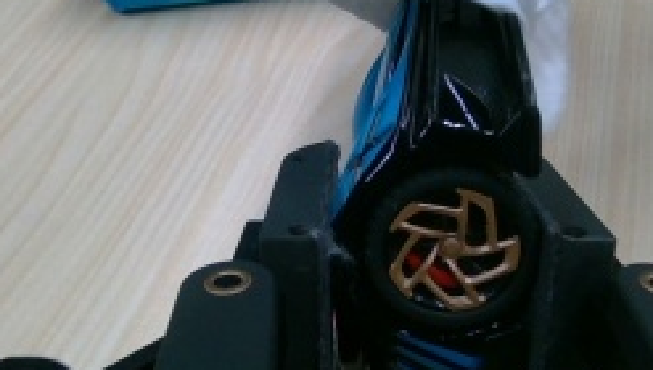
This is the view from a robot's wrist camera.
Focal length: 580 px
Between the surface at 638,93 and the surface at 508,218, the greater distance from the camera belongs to the surface at 638,93.
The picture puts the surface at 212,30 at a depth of 0.299 metres.
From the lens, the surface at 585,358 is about 0.075 metres away.
